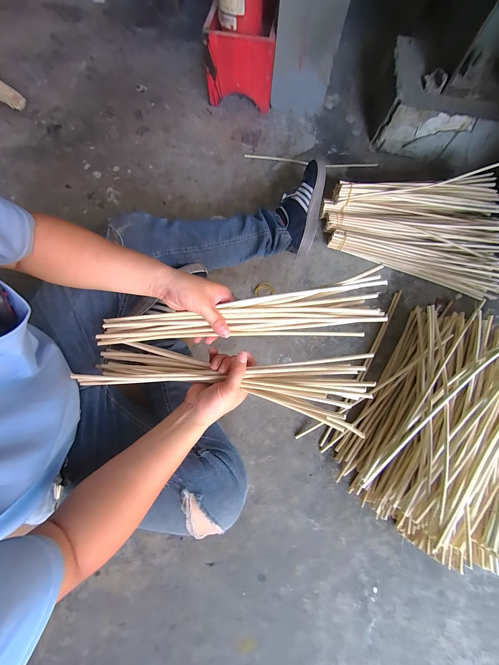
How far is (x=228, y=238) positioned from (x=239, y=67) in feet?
2.001

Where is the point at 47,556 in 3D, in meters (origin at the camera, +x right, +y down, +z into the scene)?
(-0.196, 0.218, 0.227)

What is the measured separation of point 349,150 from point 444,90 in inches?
10.59

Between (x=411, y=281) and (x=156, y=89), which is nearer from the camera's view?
(x=411, y=281)

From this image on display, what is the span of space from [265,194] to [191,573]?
0.959 meters

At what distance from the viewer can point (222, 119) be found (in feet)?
2.667

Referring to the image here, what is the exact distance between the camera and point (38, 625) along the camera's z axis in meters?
0.215

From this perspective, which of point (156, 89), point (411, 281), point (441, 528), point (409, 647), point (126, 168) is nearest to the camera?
point (441, 528)

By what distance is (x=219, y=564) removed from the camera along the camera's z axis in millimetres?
457

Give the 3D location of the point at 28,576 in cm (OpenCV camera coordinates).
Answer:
(-19.0, 21.1, 20.2)

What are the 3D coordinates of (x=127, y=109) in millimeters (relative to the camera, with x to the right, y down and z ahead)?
(-423, -778, 814)

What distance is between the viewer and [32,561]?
0.695 ft

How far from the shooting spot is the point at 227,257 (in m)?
0.592

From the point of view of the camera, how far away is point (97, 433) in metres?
0.394

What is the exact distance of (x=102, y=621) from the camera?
1.411ft

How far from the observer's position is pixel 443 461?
1.391ft

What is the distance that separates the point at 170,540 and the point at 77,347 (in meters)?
0.425

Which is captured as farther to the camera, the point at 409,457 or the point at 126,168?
the point at 126,168

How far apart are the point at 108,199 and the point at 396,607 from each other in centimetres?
120.2

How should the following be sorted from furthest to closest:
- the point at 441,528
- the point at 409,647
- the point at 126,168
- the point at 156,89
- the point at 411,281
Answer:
1. the point at 156,89
2. the point at 126,168
3. the point at 411,281
4. the point at 409,647
5. the point at 441,528

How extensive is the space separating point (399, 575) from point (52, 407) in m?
0.690

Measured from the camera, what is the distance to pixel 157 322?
38.9cm

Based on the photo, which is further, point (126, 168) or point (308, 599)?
point (126, 168)
